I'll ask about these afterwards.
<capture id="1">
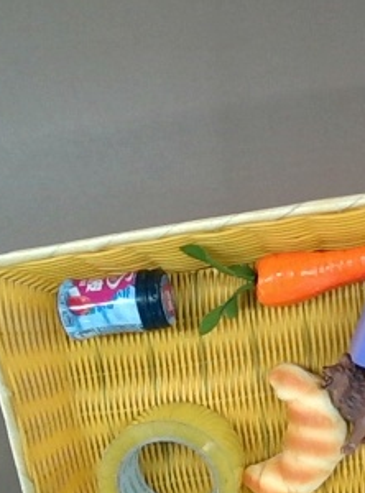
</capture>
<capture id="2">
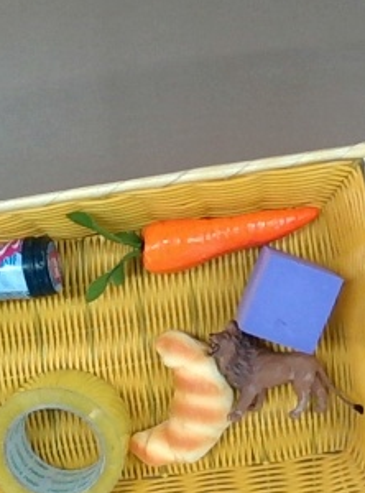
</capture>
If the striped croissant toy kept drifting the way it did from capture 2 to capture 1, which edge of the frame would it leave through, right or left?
right

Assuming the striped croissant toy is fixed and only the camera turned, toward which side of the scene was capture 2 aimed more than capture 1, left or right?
right

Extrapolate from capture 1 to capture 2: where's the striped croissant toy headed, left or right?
left

